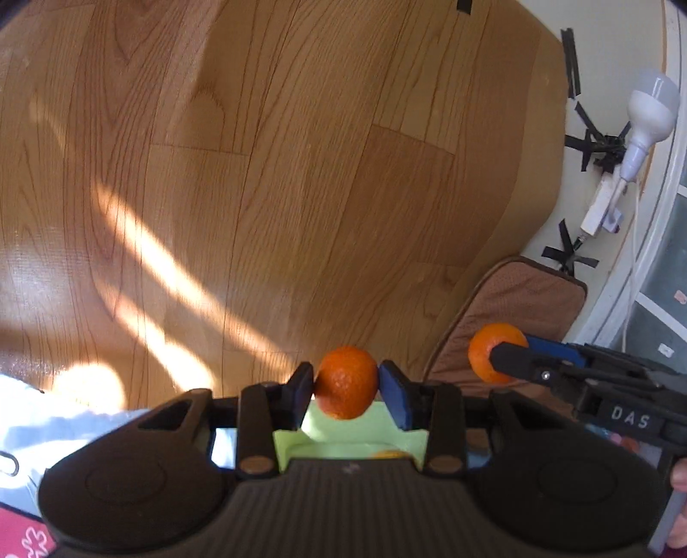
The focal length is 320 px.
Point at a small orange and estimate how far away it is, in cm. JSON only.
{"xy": [347, 374], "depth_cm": 14.5}
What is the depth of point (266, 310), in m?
0.32
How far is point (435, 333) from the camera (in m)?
0.44
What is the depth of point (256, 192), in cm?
25.2
